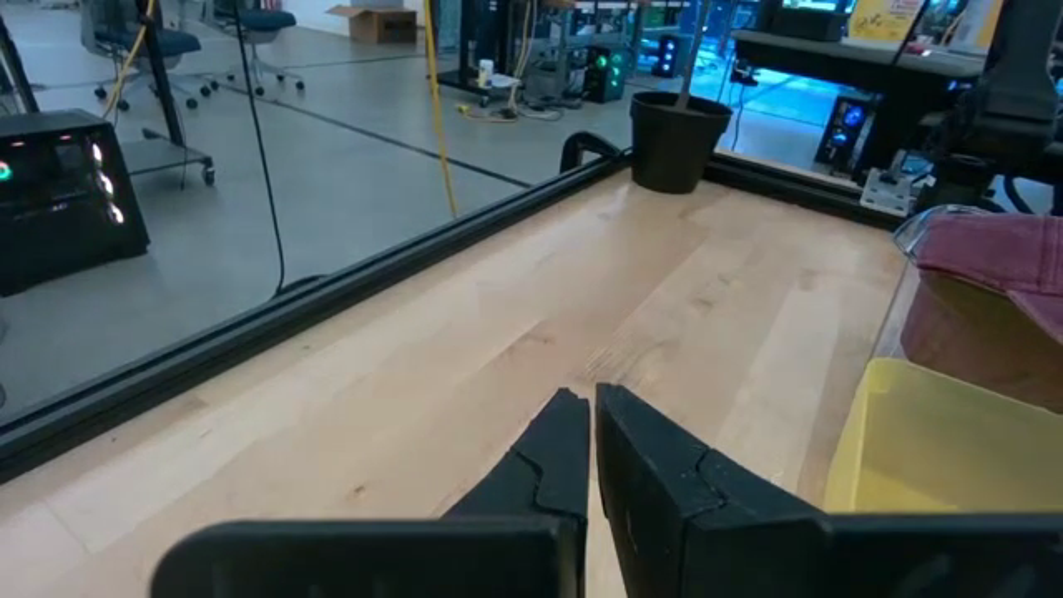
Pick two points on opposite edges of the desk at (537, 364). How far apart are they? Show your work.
True size ~ 54.4 cm
Edge pixels: (130, 420), (882, 317)
Size in pixels = sqrt((882 - 130)**2 + (420 - 317)**2) = 759 px
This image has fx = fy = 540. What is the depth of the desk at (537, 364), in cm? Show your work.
Depth = focal length * true size / size in pixels = 540 * 54.4 / 759 = 38.7 cm
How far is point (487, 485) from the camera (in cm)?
6.5
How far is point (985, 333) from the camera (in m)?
0.293
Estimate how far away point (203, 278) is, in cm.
200.7
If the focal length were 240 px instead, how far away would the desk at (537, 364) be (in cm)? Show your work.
Depth = focal length * true size / size in pixels = 240 * 54.4 / 759 = 17.2 cm
